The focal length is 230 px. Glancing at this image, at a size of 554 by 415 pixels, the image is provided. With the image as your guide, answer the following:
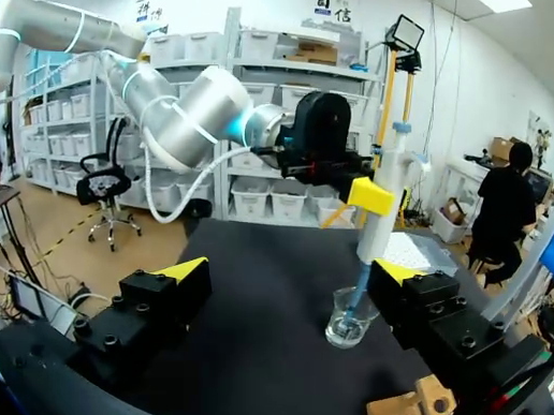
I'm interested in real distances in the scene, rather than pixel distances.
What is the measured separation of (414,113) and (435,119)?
30.3 centimetres

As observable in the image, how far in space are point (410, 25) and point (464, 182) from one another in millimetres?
1885

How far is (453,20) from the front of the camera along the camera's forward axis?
1265 mm

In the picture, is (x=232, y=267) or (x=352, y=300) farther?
(x=232, y=267)

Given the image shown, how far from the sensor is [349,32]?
1589mm

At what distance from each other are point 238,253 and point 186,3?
251.9 cm

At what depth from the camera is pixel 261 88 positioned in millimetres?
1432

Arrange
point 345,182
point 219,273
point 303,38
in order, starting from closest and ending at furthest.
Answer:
point 345,182
point 219,273
point 303,38

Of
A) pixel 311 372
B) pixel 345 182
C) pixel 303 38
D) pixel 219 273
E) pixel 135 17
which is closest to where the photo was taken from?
pixel 345 182

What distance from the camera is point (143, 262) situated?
140.2 cm

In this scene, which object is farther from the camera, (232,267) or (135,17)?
(135,17)

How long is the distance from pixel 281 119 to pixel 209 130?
109mm

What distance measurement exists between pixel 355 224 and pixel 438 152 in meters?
1.389

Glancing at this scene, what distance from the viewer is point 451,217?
175.2cm

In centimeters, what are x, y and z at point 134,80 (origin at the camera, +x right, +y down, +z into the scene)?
(-29.3, -24.1, 33.6)

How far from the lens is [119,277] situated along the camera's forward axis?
1.217m

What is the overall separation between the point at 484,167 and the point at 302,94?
1.811 m

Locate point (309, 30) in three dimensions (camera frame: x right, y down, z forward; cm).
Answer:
(22.6, -130.0, 128.8)

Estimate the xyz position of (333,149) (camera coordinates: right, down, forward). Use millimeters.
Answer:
(67, -68, 256)

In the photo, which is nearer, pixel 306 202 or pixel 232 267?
pixel 232 267

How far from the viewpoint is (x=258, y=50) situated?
4.357 feet

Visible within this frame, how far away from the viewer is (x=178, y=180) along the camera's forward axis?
1889mm

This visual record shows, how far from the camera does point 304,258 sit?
487mm
